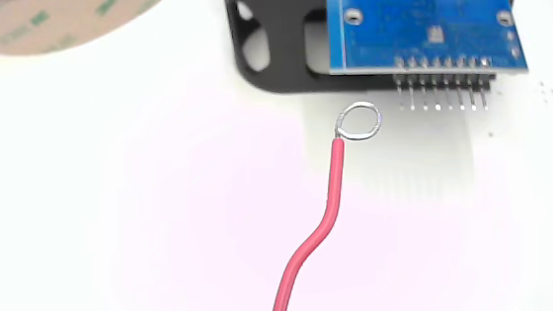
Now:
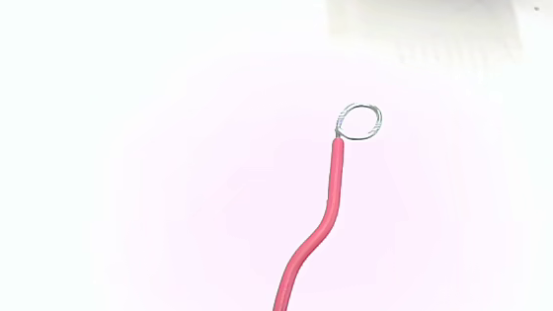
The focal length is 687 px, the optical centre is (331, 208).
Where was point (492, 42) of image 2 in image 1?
[446, 160]
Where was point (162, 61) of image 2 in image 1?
[163, 188]
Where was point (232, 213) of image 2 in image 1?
out of view
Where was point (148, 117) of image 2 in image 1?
[154, 239]
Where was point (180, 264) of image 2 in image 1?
out of view
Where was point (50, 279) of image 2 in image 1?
out of view
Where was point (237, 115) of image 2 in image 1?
[227, 237]
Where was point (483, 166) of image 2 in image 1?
[433, 274]
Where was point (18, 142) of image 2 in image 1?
[46, 258]
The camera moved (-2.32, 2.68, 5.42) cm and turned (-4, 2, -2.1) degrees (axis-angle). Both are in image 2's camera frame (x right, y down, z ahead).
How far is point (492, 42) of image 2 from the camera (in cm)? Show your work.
Match in image 1: (446, 160)
Lens distortion: too large to triangulate
Depth: about 28.4 cm
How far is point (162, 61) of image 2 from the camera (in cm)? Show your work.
Match in image 1: (163, 188)
Lens distortion: too large to triangulate
Depth: about 28.1 cm
